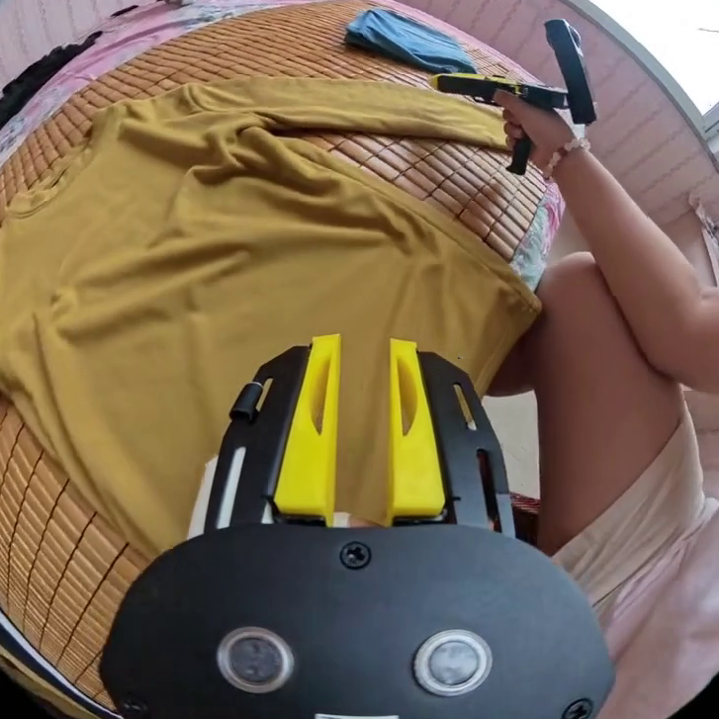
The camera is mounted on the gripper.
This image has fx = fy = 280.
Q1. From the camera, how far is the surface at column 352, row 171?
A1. 28.2 centimeters

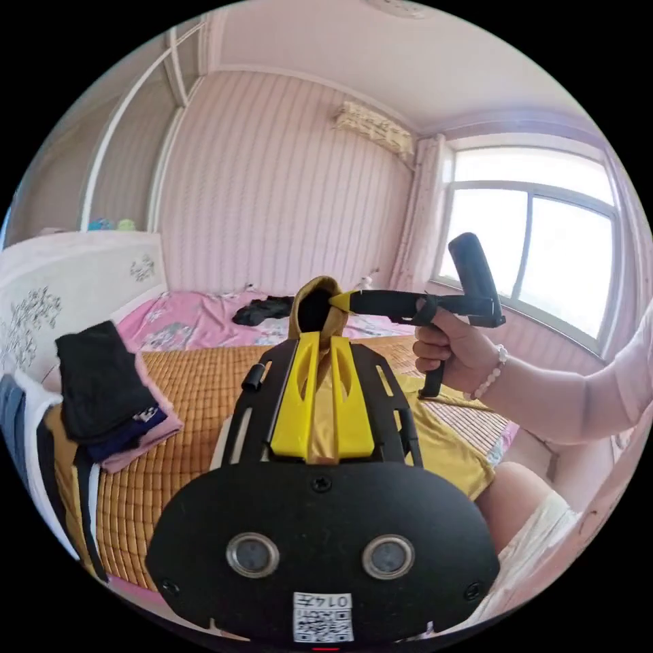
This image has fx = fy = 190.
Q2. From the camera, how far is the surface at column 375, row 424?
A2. 6.9 centimeters

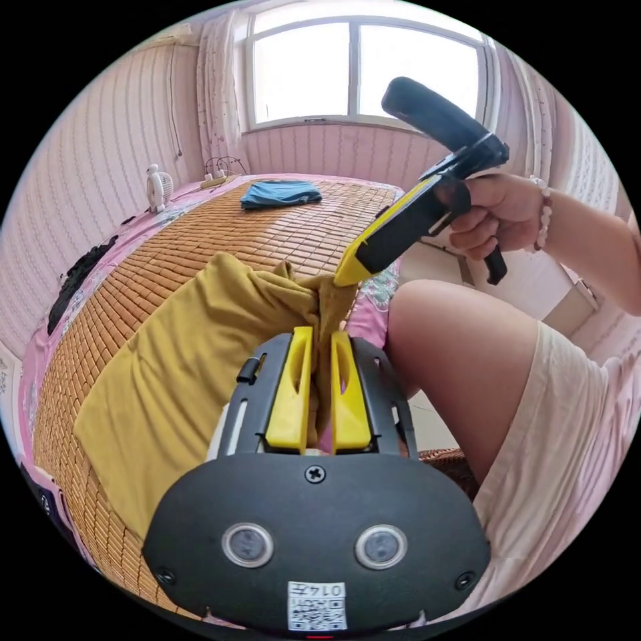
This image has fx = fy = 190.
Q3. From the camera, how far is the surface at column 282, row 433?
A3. 6.2 centimeters

